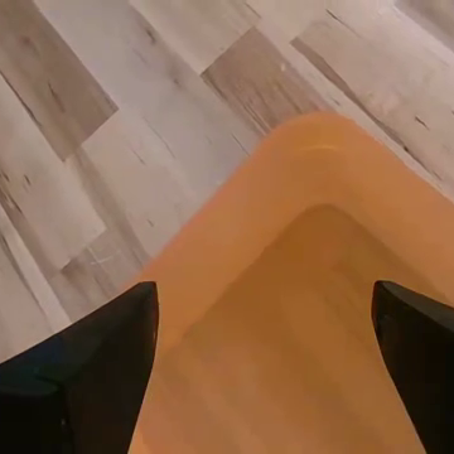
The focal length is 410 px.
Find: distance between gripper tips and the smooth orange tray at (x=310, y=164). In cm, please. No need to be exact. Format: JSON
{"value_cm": 7}

